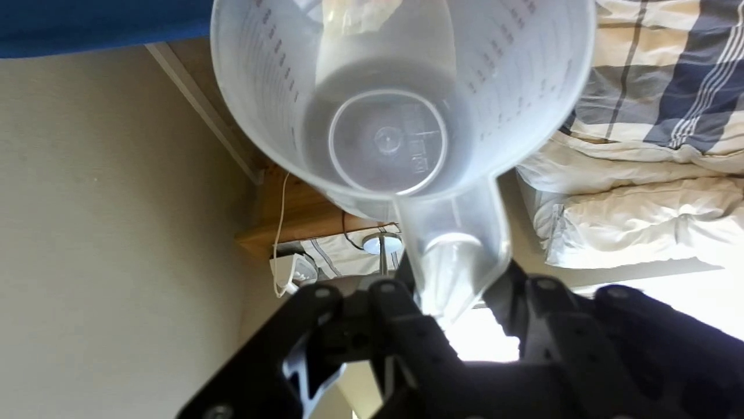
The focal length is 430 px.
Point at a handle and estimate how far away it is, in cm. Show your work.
Position in the image: (453, 223)
Edge pixels: (446, 194), (472, 305)
Span in pixels = √((472 - 446)² + (305 - 194)²) = 114 px
Actual span ≈ 3.9 cm
Distance from the camera = focal length · actual span / span in pixels = 430 · 3.9 / 114 = 14.7 cm
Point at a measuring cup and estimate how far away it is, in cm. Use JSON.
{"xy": [396, 95], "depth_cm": 23.5}
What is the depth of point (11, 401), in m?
0.81
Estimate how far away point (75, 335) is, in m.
0.95
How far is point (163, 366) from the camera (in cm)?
122.3
